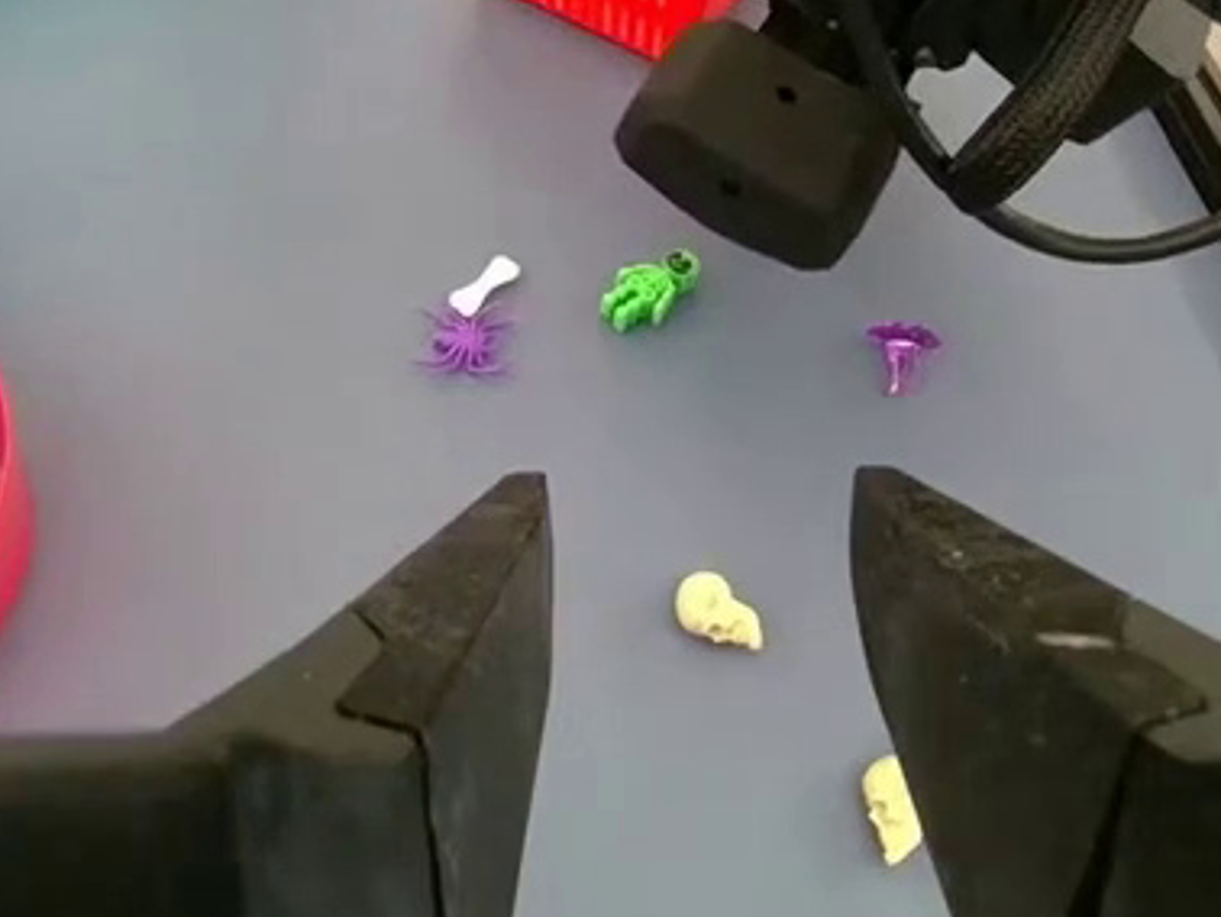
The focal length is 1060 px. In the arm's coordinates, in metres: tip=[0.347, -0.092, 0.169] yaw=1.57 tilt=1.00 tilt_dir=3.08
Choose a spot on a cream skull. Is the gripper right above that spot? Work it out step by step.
Cream skull: pixel (718, 615)
Going straight down, the gripper lands at: (566, 872)
Offset right in the picture ≈ 0.037 m
Offset up in the picture ≈ 0.060 m
Picture right, in the arm's axes = (cos(yaw), sin(yaw)) = (cos(1.57), sin(1.57)) = (0.001, 1.000)
Picture up, in the arm's axes = (-sin(yaw), cos(yaw)) = (-1.000, 0.001)
Move = offset right × picture right + offset up × picture up = 0.037 × (0.001, 1.000) + 0.060 × (-1.000, 0.001) = (-0.060, 0.037) m
Target = tip + move = (0.347, -0.092) + (-0.060, 0.037) = (0.287, -0.055) m
Length of the move = √((-0.060)² + 0.037²) = 0.070 m
Lined up (within 0.02 m)? 0.070 ≥ 0.02, so no
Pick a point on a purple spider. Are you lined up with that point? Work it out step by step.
Purple spider: pixel (473, 340)
Going straight down, the gripper lands at: (566, 872)
Offset right in the picture ≈ -0.033 m
Offset up in the picture ≈ 0.146 m
Picture right, in the arm's axes = (cos(yaw), sin(yaw)) = (cos(1.57), sin(1.57)) = (0.001, 1.000)
Picture up, in the arm's axes = (-sin(yaw), cos(yaw)) = (-1.000, 0.001)
Move = offset right × picture right + offset up × picture up = -0.033 × (0.001, 1.000) + 0.146 × (-1.000, 0.001) = (-0.146, -0.033) m
Target = tip + move = (0.347, -0.092) + (-0.146, -0.033) = (0.201, -0.125) m
Length of the move = √((-0.146)² + (-0.033)²) = 0.150 m
Lined up (within 0.02 m)? 0.150 ≥ 0.02, so no
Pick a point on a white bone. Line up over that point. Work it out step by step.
White bone: pixel (492, 276)
Going straight down, the gripper lands at: (566, 872)
Offset right in the picture ≈ -0.028 m
Offset up in the picture ≈ 0.170 m
Picture right, in the arm's axes = (cos(yaw), sin(yaw)) = (cos(1.57), sin(1.57)) = (0.001, 1.000)
Picture up, in the arm's axes = (-sin(yaw), cos(yaw)) = (-1.000, 0.001)
Move = offset right × picture right + offset up × picture up = -0.028 × (0.001, 1.000) + 0.170 × (-1.000, 0.001) = (-0.170, -0.028) m
Target = tip + move = (0.347, -0.092) + (-0.170, -0.028) = (0.177, -0.120) m
Length of the move = √((-0.170)² + (-0.028)²) = 0.172 m
Lined up before the move (within 0.02 m)? 0.172 ≥ 0.02, so no
